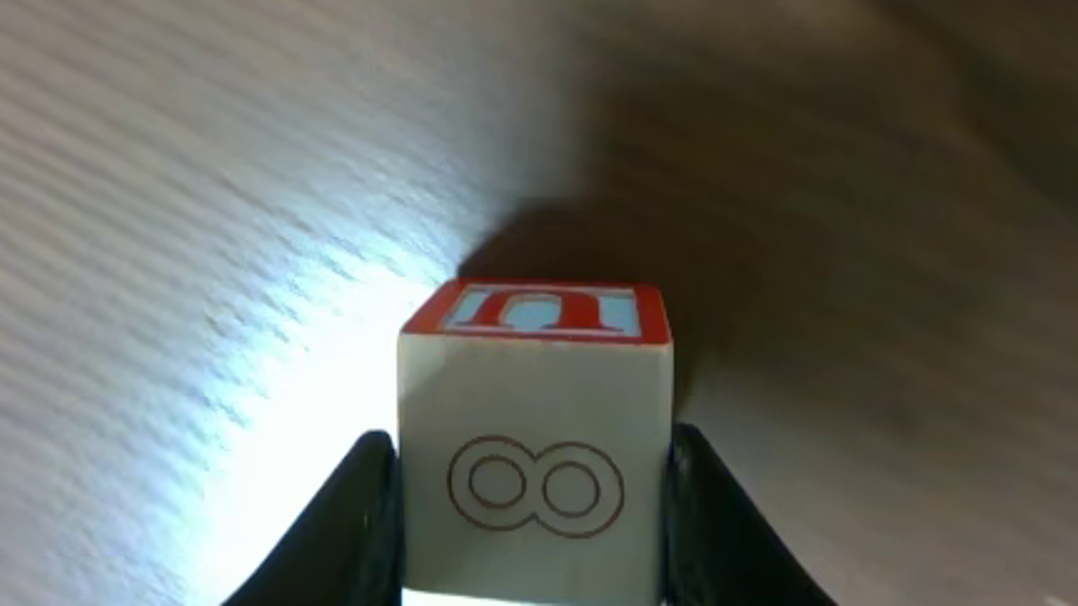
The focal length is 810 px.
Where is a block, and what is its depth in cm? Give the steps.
Pixel: (532, 357)
Edge pixels: (399, 439), (666, 448)
Apparent span = √((666 - 399)² + (448 - 439)²) = 267 px
Physical span ≈ 2.9 cm
Depth = focal length · physical span / apparent span = 810 · 2.9 / 267 = 8.8 cm
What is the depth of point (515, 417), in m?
0.087
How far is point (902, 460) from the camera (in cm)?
11.4
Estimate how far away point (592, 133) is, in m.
0.113
